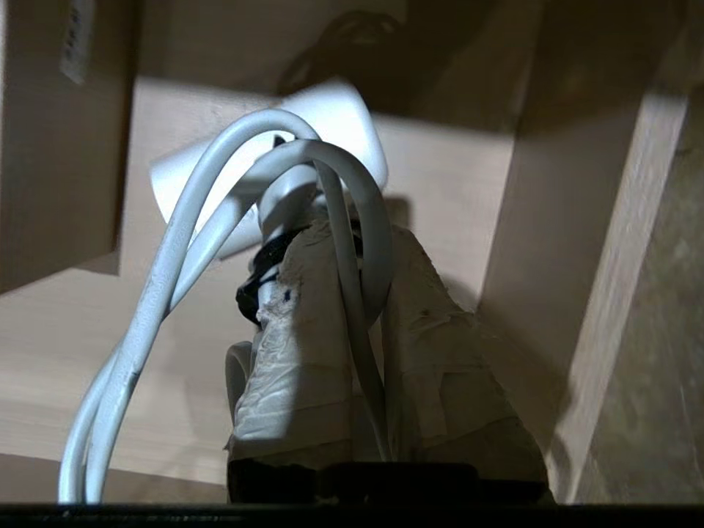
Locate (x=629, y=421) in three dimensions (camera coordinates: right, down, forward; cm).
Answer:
(18.4, 10.5, 32.4)

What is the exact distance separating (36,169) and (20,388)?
17.2 centimetres

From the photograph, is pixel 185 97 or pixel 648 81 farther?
pixel 185 97

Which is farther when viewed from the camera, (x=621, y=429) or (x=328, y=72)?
(x=621, y=429)

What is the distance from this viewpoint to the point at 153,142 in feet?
0.897

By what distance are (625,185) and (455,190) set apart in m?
0.119

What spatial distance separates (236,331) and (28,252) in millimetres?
128

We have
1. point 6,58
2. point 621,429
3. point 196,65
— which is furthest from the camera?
point 621,429

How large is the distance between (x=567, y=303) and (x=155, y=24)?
0.264 meters

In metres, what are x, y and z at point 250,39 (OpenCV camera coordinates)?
(-0.059, -0.130, 0.267)

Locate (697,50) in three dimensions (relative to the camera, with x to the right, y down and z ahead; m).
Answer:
(0.117, -0.072, 0.166)

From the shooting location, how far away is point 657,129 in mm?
172

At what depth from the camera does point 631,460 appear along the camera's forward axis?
1.041ft

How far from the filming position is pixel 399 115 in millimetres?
280

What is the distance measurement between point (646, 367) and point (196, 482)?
1.010 ft

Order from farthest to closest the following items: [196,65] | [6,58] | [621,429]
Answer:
[621,429]
[196,65]
[6,58]

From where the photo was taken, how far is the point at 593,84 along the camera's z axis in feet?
0.690

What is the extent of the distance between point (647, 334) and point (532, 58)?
19.3 centimetres

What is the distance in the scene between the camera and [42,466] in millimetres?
293

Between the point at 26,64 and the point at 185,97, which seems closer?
the point at 26,64

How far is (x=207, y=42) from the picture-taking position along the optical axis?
0.873 ft

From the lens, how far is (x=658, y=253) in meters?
0.320

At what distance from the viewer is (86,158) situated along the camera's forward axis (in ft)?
0.769
